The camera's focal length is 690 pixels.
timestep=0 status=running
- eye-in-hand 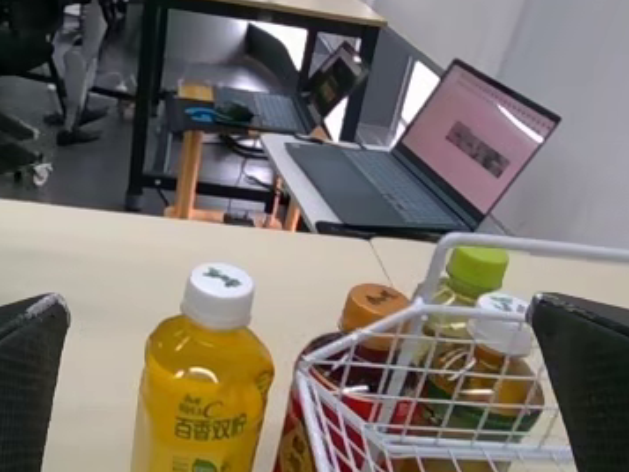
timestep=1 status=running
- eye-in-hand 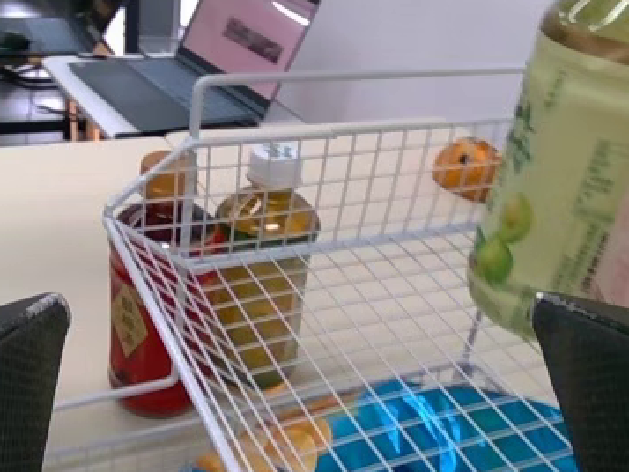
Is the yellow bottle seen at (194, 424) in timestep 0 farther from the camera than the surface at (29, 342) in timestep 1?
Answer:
yes
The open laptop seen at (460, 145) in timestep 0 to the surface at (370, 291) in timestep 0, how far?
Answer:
88.4 cm
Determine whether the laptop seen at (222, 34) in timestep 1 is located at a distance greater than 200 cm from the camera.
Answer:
no
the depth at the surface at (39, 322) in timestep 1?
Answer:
8.5 cm
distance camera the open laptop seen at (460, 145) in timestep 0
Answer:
115.8 cm
